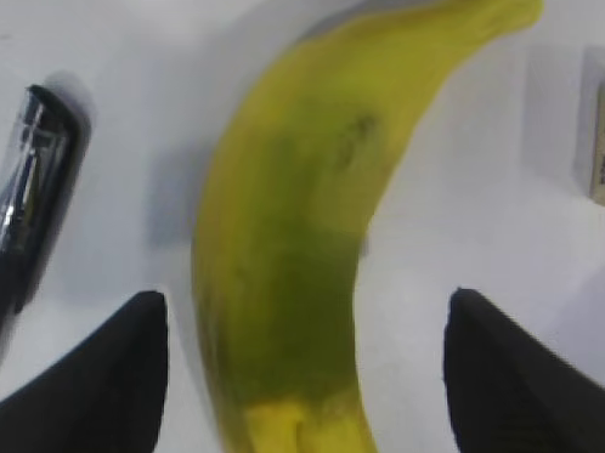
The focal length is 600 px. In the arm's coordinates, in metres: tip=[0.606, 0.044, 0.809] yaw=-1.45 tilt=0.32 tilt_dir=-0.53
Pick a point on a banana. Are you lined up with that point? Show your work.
Banana: pixel (327, 231)
Spot straight below the gripper: (308, 333)
Gap right in the image: about 0.002 m
Gap up in the image: about 0.022 m
Image right, in the arm's axes = (cos(yaw), sin(yaw)) = (cos(-1.45), sin(-1.45)) = (0.121, -0.993)
Image up, in the arm's axes = (-sin(yaw), cos(yaw)) = (0.993, 0.121)
Move = gap right * image right + gap up * image up = 0.002 * (0.121, -0.993) + 0.022 * (0.993, 0.121) = (0.022, 0.001) m
Goal = tip + move = (0.606, 0.044) + (0.022, 0.001) = (0.628, 0.045) m
Distance to move = sqrt(0.022^2 + 0.001^2) = 0.022 m
Lined up (within 0.02 m)? 0.022 >= 0.02, so no
